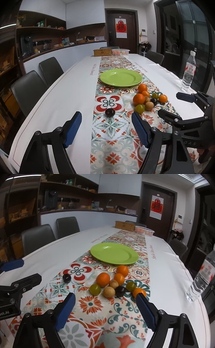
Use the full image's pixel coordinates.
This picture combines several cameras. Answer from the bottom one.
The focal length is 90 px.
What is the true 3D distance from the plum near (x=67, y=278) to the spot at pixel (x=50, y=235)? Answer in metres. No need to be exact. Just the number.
0.82
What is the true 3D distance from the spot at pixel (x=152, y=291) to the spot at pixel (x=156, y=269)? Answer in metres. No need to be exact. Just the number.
0.15
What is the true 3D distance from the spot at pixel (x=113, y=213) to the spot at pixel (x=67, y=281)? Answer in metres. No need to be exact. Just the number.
2.09
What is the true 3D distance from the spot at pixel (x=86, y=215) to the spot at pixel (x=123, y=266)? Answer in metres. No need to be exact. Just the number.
1.61
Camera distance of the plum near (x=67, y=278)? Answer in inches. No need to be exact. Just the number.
9
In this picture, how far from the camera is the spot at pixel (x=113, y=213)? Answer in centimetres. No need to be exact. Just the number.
191
